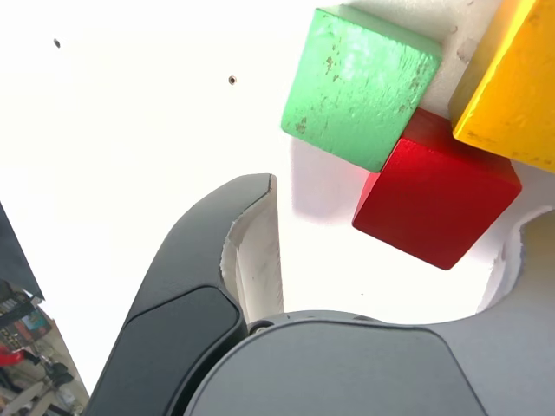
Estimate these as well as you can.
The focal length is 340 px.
Between the surface at (264, 38) and the surface at (45, 74), how much farther out is the latter?
1) 11.9 centimetres 2) 5.7 centimetres
=> 2) 5.7 centimetres
Depth estimate for the surface at (123, 157), please.
1) 21.3 centimetres 2) 12.0 centimetres 3) 37.8 centimetres
=> 1) 21.3 centimetres
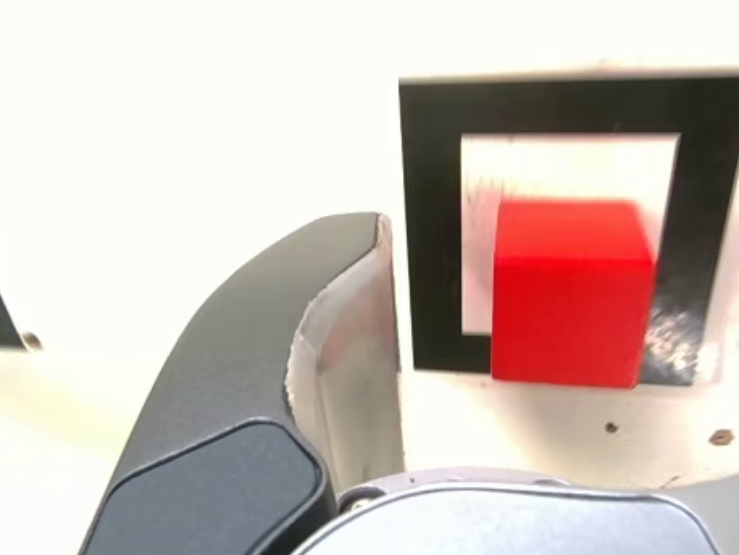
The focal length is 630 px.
Between the surface at (699, 47) and the surface at (199, 270), how much farther out is the latter?
1) 2.3 centimetres 2) 12.0 centimetres 3) 6.9 centimetres 4) 4.0 centimetres
=> 3) 6.9 centimetres
Depth estimate for the surface at (42, 228), please.
1) 12.2 centimetres 2) 23.9 centimetres
=> 2) 23.9 centimetres
